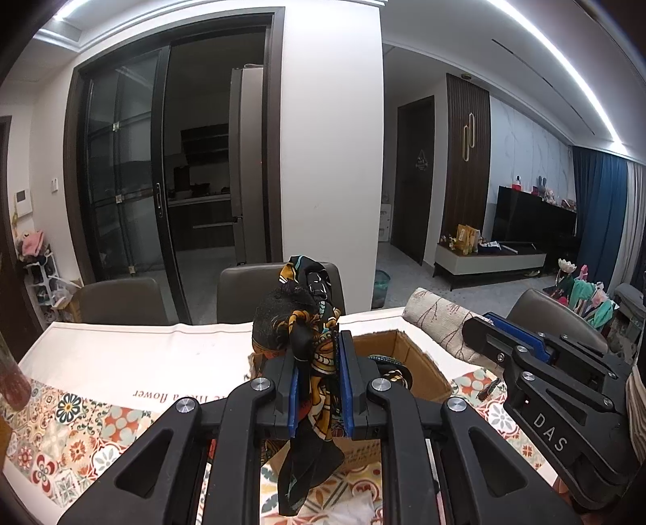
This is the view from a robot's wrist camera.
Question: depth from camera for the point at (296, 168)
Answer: The point at (296, 168) sits about 125.8 cm away.

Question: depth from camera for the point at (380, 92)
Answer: The point at (380, 92) sits about 113.1 cm away.

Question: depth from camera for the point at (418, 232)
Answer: The point at (418, 232) sits about 296.6 cm away.

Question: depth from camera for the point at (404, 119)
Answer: The point at (404, 119) sits about 279.0 cm away.

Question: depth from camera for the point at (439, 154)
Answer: The point at (439, 154) sits about 228.1 cm away.

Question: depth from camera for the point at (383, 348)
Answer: The point at (383, 348) sits about 38.0 cm away.

